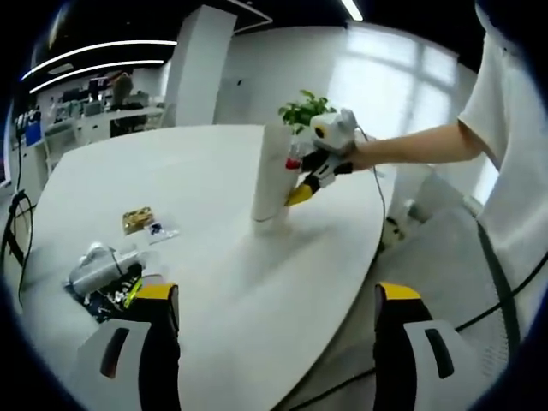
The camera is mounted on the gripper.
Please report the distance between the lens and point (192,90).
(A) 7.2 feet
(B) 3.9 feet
(A) 7.2 feet
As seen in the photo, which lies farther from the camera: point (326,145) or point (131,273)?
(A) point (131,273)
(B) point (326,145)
(B) point (326,145)
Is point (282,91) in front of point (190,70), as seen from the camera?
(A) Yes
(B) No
(B) No
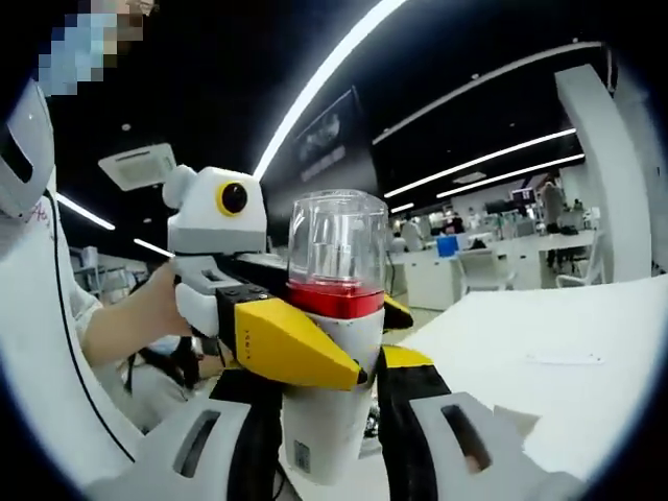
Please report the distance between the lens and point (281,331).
0.2 feet.
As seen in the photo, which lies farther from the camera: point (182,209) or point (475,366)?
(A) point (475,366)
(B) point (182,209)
(A) point (475,366)
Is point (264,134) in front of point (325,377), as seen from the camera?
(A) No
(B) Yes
(A) No
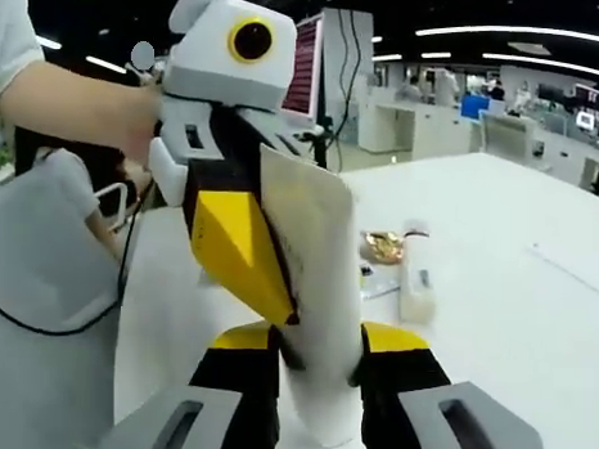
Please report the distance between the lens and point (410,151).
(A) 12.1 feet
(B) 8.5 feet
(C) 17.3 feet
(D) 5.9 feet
(A) 12.1 feet
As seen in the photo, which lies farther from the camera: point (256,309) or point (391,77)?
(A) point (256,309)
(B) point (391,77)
(B) point (391,77)
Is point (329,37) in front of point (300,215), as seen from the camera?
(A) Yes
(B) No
(B) No
